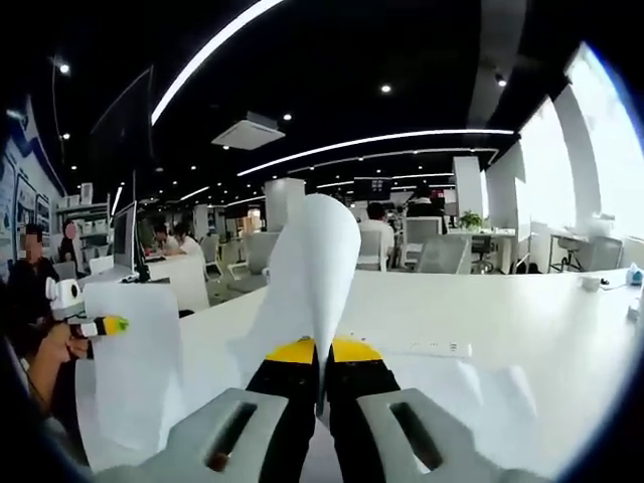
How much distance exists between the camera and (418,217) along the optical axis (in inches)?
83.34

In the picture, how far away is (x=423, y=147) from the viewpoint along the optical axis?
177.56 inches

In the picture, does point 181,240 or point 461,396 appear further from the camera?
point 181,240

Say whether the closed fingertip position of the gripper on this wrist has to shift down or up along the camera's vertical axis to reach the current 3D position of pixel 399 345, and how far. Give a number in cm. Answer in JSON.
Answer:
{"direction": "down", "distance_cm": 15.8}

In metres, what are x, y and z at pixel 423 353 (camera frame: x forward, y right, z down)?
(0.344, 0.198, 0.215)

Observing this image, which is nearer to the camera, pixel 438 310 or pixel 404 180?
pixel 438 310

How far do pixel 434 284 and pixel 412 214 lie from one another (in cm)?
177.3

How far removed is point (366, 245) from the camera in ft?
7.240

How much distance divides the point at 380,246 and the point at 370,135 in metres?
3.155

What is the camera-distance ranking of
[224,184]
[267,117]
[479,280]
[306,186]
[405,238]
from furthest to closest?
[306,186] → [224,184] → [267,117] → [405,238] → [479,280]

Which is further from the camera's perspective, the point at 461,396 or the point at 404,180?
the point at 404,180

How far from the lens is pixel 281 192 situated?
21.018ft

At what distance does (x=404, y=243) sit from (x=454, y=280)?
1.589 meters

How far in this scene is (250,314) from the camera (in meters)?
0.599

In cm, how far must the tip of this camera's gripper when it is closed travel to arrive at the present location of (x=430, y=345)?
35.4

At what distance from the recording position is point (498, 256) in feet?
9.943

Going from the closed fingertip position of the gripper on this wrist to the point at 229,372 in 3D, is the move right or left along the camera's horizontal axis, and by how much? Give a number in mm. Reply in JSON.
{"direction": "left", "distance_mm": 187}

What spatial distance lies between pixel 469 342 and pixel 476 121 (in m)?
4.418

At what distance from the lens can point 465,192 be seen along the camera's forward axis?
449.4 centimetres

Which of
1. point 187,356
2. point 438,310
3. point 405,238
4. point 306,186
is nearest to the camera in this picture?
point 187,356

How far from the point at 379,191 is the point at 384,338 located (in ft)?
9.182

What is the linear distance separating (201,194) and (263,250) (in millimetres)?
4120

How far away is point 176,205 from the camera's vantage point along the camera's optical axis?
511.7 cm

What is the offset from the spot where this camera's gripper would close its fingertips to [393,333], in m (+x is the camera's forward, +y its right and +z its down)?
(0.313, 0.154, 0.151)

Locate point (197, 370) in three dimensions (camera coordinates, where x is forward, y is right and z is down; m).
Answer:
(0.310, -0.247, 0.250)

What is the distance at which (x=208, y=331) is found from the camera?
0.478 metres

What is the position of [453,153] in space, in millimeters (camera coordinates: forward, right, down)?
(4535, 3523, -2452)
